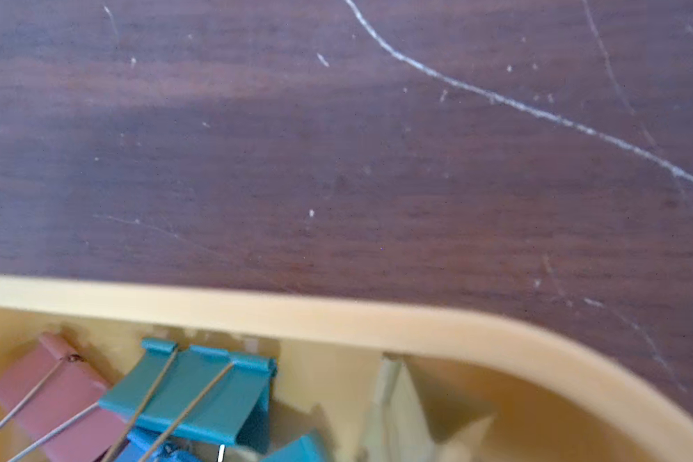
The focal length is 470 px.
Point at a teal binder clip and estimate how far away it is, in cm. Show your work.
Location: (229, 415)
Edges: (181, 437), (198, 345)
Apparent size = √((198 - 181)² + (437 - 345)²) = 94 px
Actual size ≈ 2.8 cm
Distance from the camera = focal length × actual size / apparent size = 470 × 2.8 / 94 = 14.0 cm
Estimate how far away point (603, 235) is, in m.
0.118
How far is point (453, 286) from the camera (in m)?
0.131
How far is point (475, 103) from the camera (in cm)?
12.8
